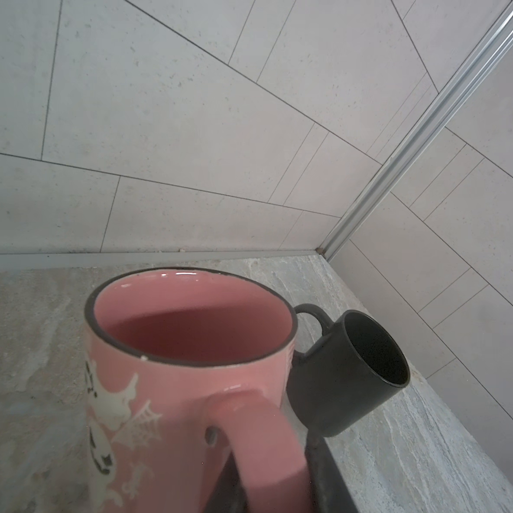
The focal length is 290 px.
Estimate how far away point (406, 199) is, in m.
0.571
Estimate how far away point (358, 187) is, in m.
0.573
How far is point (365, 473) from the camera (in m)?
0.295
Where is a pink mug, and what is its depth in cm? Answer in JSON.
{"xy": [220, 387], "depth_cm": 9.1}
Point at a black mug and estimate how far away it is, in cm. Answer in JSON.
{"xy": [350, 372], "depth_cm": 25.2}
